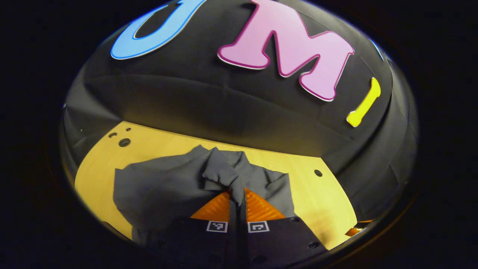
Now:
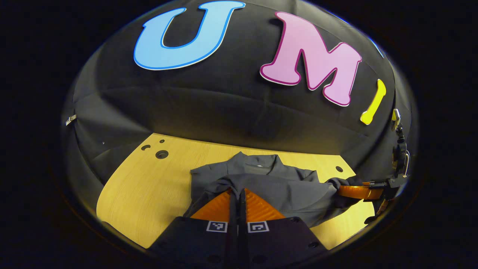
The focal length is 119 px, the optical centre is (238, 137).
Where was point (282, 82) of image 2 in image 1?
[245, 65]
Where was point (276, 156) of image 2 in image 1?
[242, 153]
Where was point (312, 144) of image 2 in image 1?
[286, 142]
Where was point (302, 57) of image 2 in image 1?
[273, 39]
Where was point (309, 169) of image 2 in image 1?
[280, 171]
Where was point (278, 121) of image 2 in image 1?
[242, 112]
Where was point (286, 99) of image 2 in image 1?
[250, 86]
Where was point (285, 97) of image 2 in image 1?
[250, 84]
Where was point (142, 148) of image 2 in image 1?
[109, 136]
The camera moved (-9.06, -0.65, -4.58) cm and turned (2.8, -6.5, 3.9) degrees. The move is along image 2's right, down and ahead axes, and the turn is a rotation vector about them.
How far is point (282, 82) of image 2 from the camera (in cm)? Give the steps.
Same point in image 1: (245, 65)
Lens distortion: too large to triangulate
Depth ≈ 28.8 cm
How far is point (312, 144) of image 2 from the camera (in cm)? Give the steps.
Same point in image 1: (286, 142)
Lens distortion: too large to triangulate
Depth ≈ 47.1 cm
